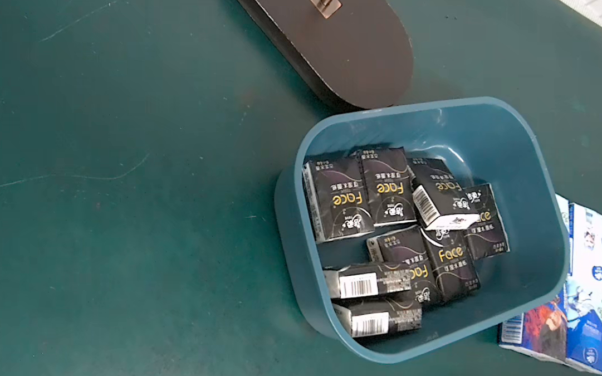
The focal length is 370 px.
Input: Is the surface at 464,372 in front of the surface at 33,238, as seen from the camera?
Output: No
Input: Give an estimate of the distance between the surface at 160,269 and the surface at 574,177. No need to be exact.
Output: Approx. 46 centimetres
Input: farther from camera: the surface at 507,74 or the surface at 383,248?
Output: The surface at 507,74
Input: Has the surface at 160,269 got more than 43 centimetres of space between it and the camera?
Output: No
Input: What is the Euclidean distance between the surface at 383,248 and the surface at 464,372? No need to be exact.
Output: Approx. 13 centimetres
Input: Tell me the distance from the camera to the surface at 574,177. No need to be exact.
Output: Approx. 48 centimetres
Input: Find the distance between the surface at 347,174 and the camera. No need to be exact.
Output: Approx. 32 centimetres
